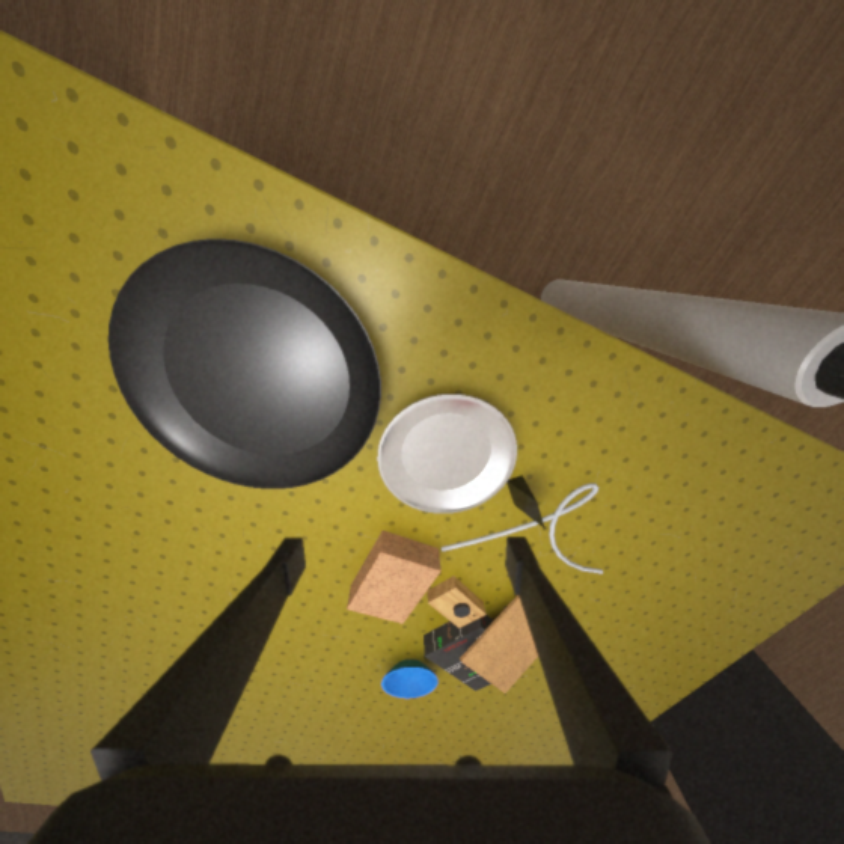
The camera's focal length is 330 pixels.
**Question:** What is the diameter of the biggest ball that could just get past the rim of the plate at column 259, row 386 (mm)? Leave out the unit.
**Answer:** 230

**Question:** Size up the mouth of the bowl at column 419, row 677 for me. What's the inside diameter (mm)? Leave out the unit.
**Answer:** 81

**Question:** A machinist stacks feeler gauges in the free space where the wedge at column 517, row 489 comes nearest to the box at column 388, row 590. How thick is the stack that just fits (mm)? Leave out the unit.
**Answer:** 113

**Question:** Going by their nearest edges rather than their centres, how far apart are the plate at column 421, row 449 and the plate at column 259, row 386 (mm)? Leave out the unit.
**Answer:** 14

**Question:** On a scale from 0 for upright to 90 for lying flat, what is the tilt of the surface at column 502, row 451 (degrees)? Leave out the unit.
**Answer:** 66

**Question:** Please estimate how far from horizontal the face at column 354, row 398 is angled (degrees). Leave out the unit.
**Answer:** 22

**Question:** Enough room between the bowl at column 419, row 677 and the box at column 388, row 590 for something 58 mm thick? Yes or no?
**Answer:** yes

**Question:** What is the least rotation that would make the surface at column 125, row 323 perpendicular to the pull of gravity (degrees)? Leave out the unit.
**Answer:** 33

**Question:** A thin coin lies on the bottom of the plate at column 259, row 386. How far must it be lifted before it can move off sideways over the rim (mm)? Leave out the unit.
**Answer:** 17

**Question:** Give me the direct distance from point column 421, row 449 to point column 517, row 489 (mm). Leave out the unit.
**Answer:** 117

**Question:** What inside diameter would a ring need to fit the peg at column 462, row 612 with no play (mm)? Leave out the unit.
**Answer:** 23

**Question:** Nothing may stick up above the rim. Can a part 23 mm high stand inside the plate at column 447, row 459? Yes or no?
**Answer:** no

